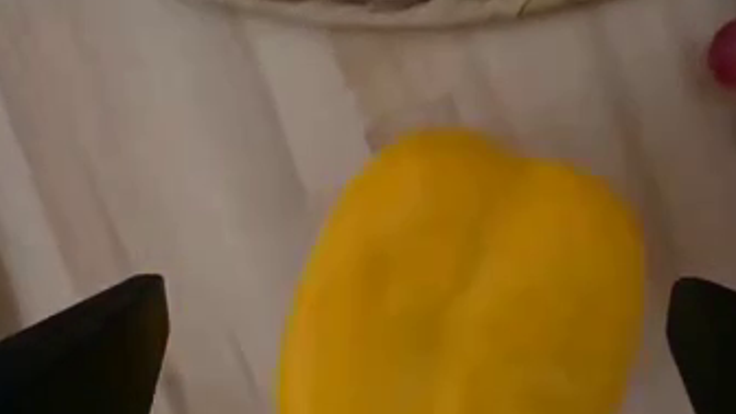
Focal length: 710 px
Which one's further back, pixel (239, 303) or pixel (710, 303)?
A: pixel (710, 303) B: pixel (239, 303)
Answer:
B
What's the depth of pixel (40, 171) in this frame?
A: 10.7 centimeters B: 15.6 centimeters C: 22.7 centimeters D: 7.4 centimeters
Answer:
C
Estimate how far from the lens pixel (77, 373) is.
A: 4.5 centimeters B: 7.9 centimeters
Answer:
B
Pixel (161, 303) — depth?
A: 15.6 centimeters B: 10.5 centimeters
Answer:
B
So how far away from us is pixel (130, 336) in this picture?
A: 16.2 centimeters B: 5.2 centimeters C: 9.2 centimeters
Answer:
C
How far into the scene is pixel (147, 331), counting from the camera?
A: 6.3 centimeters B: 9.9 centimeters
Answer:
B
